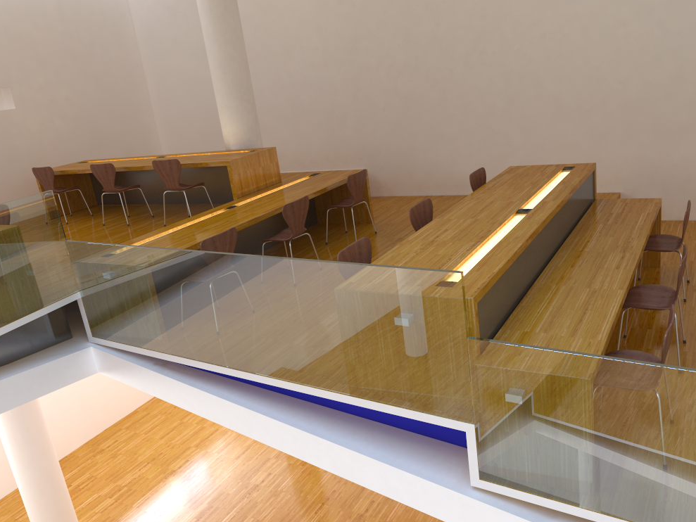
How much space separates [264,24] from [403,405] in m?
6.58

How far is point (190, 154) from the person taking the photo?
23.5 feet

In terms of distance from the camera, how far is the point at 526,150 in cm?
713

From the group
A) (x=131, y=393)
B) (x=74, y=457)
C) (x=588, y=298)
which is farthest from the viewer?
(x=131, y=393)

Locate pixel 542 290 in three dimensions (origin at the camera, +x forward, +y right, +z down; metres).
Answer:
(3.67, 1.15, 0.18)

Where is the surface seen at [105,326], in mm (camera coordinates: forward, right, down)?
(4639, -1801, 488)

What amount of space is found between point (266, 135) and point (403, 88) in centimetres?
226

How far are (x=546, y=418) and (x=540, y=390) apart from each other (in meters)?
0.14

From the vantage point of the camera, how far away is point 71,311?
5462 millimetres

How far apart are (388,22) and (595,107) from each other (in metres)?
2.61

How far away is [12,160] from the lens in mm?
7963

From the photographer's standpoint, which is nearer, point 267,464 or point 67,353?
point 67,353

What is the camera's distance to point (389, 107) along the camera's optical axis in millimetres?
7805

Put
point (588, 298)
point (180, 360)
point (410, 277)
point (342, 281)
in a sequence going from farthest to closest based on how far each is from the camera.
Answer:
1. point (180, 360)
2. point (588, 298)
3. point (342, 281)
4. point (410, 277)

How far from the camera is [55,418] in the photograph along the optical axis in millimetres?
8617

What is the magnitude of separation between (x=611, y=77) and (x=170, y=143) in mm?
6523

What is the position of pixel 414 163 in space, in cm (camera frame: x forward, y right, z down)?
(788, 84, -123)

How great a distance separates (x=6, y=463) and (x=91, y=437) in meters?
1.25

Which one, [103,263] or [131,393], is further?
[131,393]

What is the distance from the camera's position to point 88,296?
464 centimetres

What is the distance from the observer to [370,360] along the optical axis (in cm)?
323

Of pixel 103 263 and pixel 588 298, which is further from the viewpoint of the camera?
pixel 103 263

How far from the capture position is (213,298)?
3.80 m
